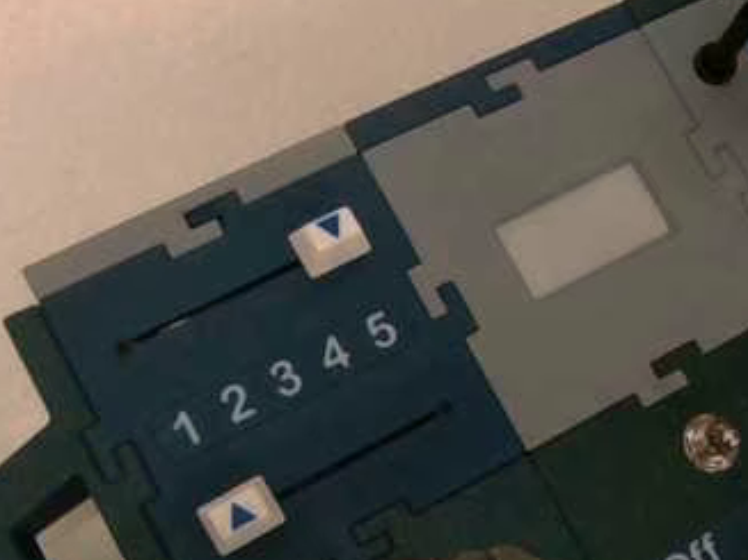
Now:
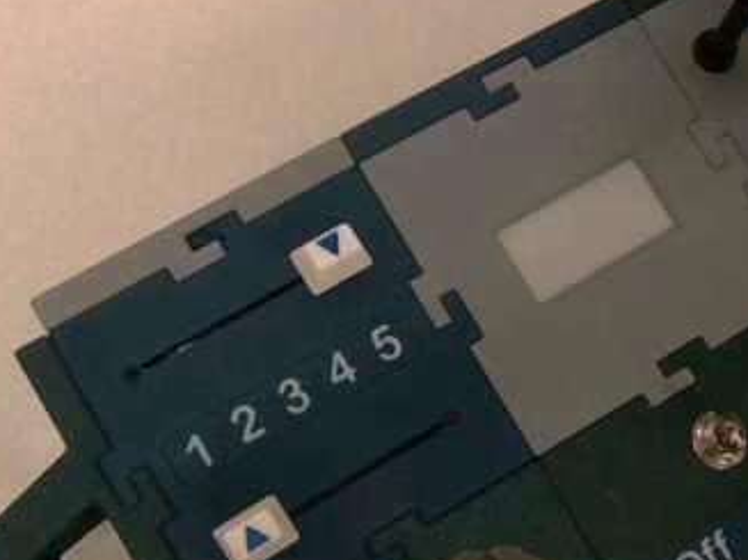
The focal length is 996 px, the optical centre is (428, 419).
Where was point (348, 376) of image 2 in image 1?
[342, 360]
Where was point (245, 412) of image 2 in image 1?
[236, 392]
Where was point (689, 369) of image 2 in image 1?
[682, 371]
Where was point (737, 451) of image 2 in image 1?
[727, 454]
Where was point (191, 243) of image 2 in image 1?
[189, 220]
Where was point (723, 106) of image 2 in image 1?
[722, 117]
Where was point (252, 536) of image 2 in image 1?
[238, 515]
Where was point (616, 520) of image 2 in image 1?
[605, 518]
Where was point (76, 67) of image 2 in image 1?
[77, 56]
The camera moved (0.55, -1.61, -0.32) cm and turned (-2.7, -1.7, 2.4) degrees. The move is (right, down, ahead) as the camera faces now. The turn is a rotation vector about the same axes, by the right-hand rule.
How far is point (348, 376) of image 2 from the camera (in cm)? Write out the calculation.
In image 1: (342, 360)
Lens distortion: small
Without the rotation = (342, 360) rotated by (2.7, 1.7, -2.4) degrees = (368, 316)
Shift in y = 316 - 376 = -60 px
Pixels from centre = 316 - 419 = -103 px
Depth = (focal length · move down - pixels from centre · move ahead) / shift = (996 · (-1.61) - (-103) · (-0.32)) / (-60) = (-1603.56 - 32.96) / (-60) = -1636.52 / (-60) = 27.3 cm
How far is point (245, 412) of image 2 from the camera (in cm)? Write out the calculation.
In image 1: (236, 392)
Lens distortion: small
Without the rotation = (236, 392) rotated by (2.7, 1.7, -2.4) degrees = (264, 353)
Shift in y = 353 - 412 = -59 px
Pixels from centre = 353 - 419 = -66 px
Depth = (focal length · move down - pixels from centre · move ahead) / shift = (996 · (-1.61) - (-66) · (-0.32)) / (-59) = (-1603.56 - 21.12) / (-59) = -1624.68 / (-59) = 27.5 cm
